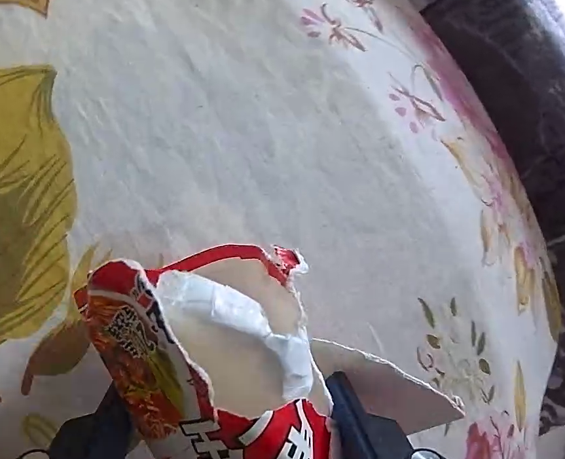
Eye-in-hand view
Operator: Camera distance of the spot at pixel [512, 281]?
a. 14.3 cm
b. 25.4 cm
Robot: b.
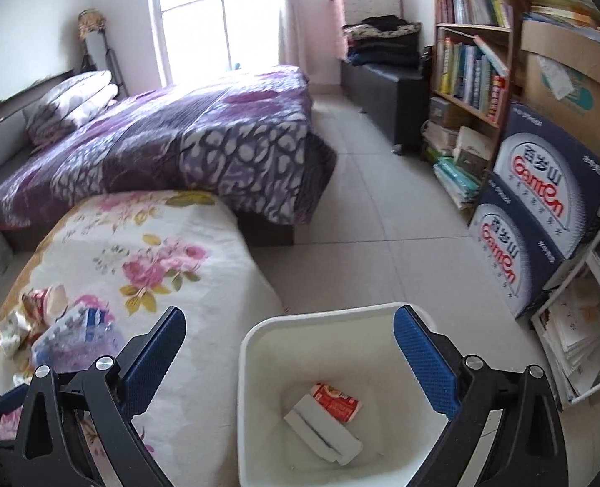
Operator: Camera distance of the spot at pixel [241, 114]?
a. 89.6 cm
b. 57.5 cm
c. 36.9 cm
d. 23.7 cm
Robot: b.
